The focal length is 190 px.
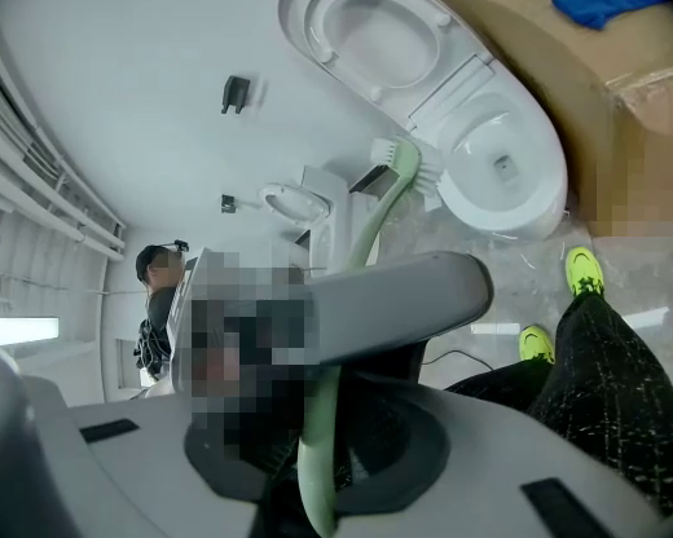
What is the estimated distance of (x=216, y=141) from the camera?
1.033 metres

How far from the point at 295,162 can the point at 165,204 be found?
62.28 inches

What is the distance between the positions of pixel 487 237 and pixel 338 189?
0.914 m

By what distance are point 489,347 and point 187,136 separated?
206.3cm

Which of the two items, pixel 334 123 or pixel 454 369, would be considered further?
pixel 334 123

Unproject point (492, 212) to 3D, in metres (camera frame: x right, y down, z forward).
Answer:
(0.373, -0.135, 0.394)

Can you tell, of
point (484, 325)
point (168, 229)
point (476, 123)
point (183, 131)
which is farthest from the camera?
point (168, 229)

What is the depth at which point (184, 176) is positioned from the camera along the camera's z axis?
129.8cm

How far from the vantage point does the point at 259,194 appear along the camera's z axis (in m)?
1.196

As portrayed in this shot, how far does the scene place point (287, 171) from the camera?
139.2cm

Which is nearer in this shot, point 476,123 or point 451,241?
point 476,123

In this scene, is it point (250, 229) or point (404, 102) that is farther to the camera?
point (250, 229)

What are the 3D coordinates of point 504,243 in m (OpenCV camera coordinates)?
(0.713, -0.110, 0.694)

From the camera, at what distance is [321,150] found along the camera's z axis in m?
1.211

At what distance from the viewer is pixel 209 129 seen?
0.929 meters

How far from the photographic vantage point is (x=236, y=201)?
1.729 meters

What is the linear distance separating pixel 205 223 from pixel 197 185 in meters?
0.789

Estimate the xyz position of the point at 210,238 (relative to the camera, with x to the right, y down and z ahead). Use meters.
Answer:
(-1.850, -0.459, 2.541)

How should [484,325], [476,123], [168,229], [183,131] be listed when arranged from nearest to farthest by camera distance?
1. [476,123]
2. [484,325]
3. [183,131]
4. [168,229]

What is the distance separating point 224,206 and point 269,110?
1149 mm

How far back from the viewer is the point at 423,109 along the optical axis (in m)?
0.535

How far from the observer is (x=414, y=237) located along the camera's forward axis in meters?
1.155

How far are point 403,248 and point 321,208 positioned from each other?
0.581 meters
